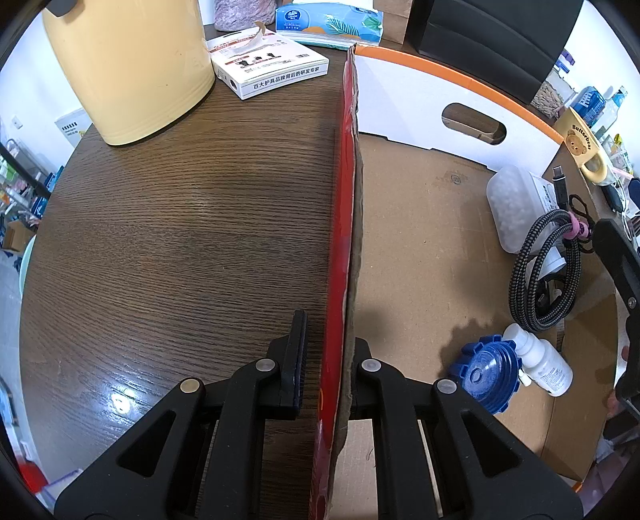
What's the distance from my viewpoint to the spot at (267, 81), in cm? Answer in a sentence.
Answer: The estimated depth of the spot at (267, 81) from the camera is 17.9 centimeters.
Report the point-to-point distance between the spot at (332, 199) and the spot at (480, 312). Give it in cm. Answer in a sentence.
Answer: The Euclidean distance from the spot at (332, 199) to the spot at (480, 312) measures 12.5 centimeters.
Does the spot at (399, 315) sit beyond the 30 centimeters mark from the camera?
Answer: no
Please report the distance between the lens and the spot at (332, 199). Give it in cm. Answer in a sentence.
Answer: Looking through the camera, the spot at (332, 199) is about 15.4 centimeters away.
